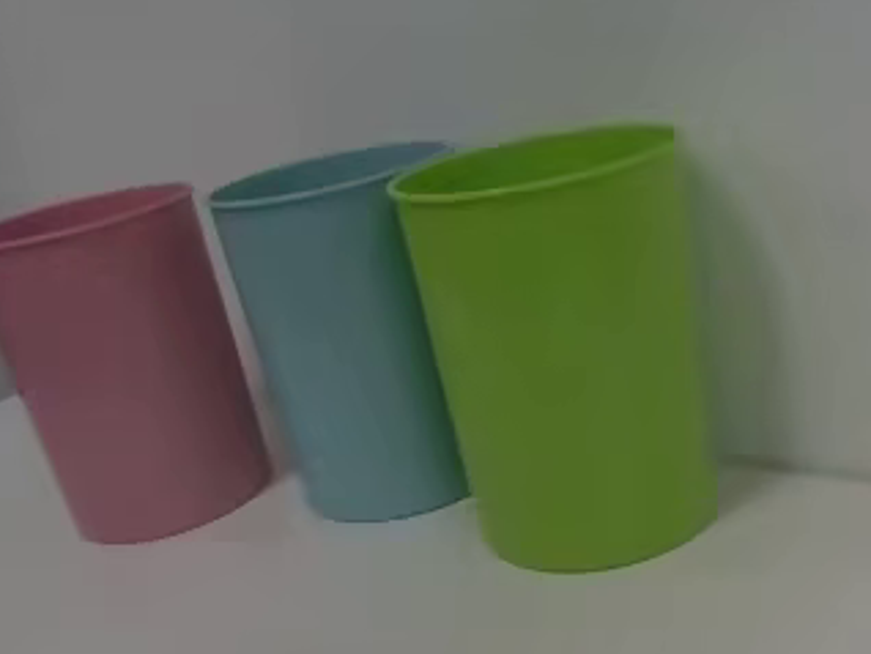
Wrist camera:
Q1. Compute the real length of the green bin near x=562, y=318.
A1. 0.246m

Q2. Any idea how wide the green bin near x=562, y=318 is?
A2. 0.136m

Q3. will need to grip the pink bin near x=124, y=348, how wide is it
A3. 0.138m

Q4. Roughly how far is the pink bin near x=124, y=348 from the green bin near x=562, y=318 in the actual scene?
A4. 0.310m

